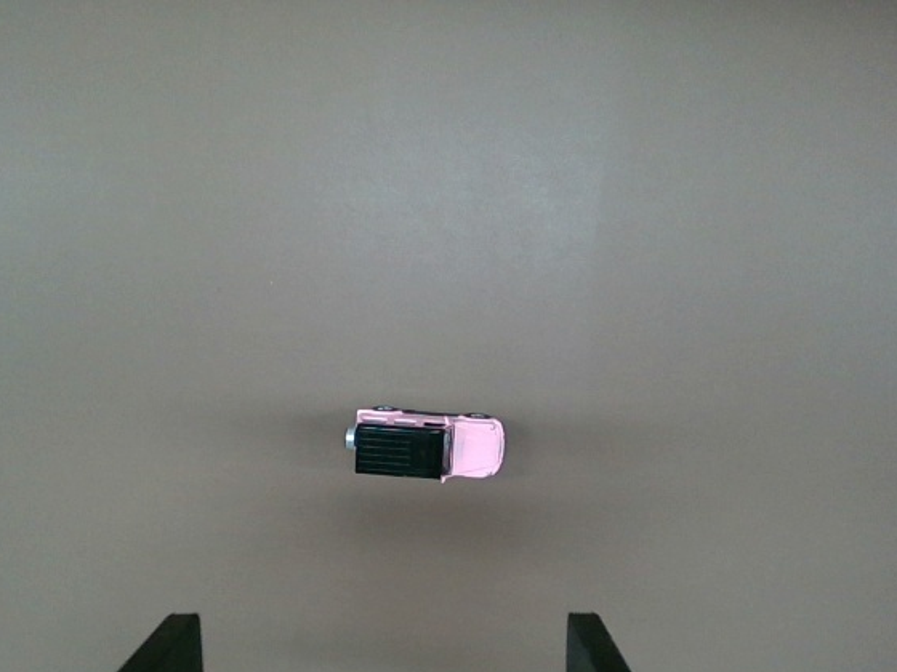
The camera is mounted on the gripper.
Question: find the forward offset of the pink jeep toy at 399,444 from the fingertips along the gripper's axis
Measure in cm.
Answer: The approach depth from the fingertips to the pink jeep toy at 399,444 is about 33.0 cm.

